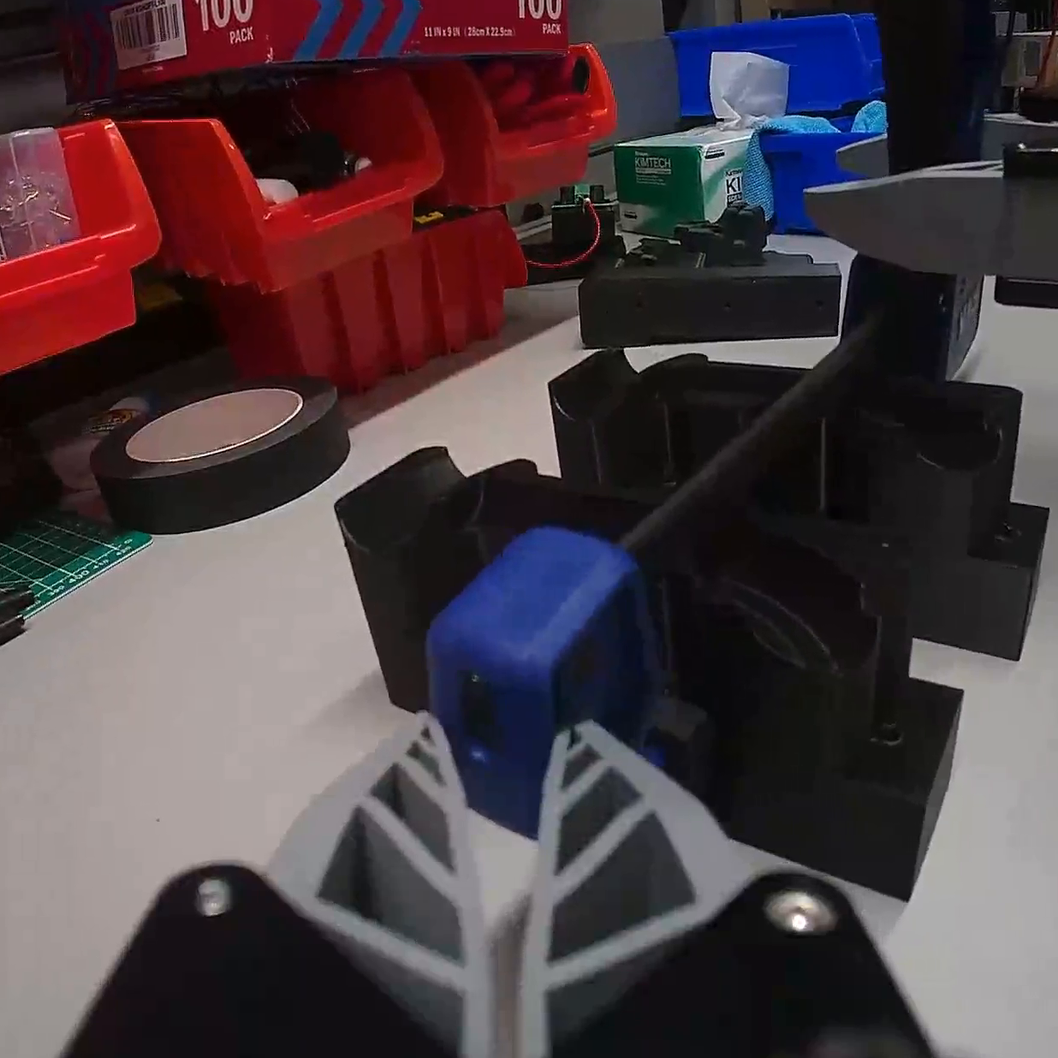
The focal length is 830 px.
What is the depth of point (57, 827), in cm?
19.2
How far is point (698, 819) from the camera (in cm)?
9.1
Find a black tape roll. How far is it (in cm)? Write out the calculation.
Pixel: (226, 455)
Opposite edges: (99, 488), (345, 425)
Size in pixels = √((345 - 99)² + (488 - 425)²) = 254 px
Real size ≈ 10.3 cm
Distance from the camera = focal length × real size / size in pixels = 830 × 10.3 / 254 = 33.7 cm
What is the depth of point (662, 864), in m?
0.089
